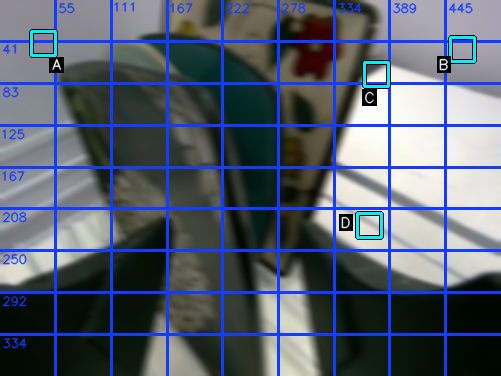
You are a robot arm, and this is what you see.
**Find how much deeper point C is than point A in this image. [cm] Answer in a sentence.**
It's 31.9 cm deeper.

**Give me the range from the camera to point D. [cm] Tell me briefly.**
33.0 cm or so.

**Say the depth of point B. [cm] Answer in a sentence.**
That's 55.2 cm.

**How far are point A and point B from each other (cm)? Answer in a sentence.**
I'd say 65.2 cm.

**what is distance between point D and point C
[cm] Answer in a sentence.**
They're about 37.3 cm apart.

